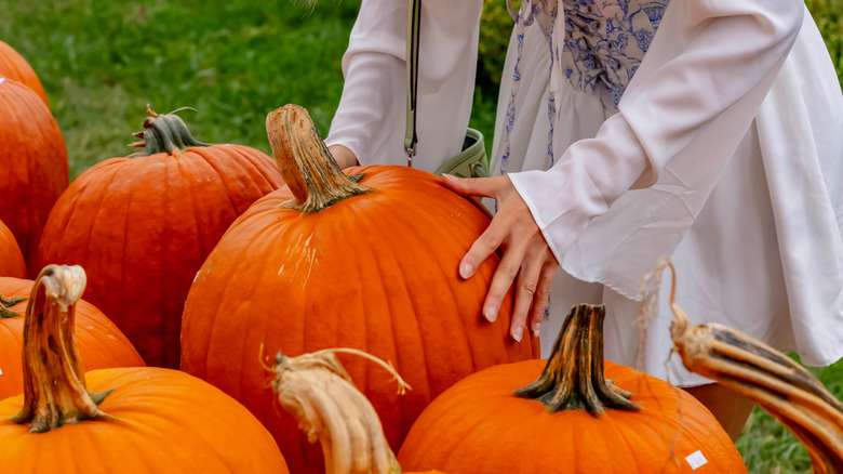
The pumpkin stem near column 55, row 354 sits 113 centimeters from the camera.
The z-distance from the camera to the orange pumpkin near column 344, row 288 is 135 centimeters.
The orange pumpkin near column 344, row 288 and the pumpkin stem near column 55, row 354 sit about 33 centimeters from each other.
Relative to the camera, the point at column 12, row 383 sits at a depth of 129 centimeters.
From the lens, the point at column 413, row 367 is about 136 centimeters away.
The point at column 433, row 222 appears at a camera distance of 142 centimeters.
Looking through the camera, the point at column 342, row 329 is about 134 centimeters away.
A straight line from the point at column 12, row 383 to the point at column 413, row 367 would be 40 centimeters long.
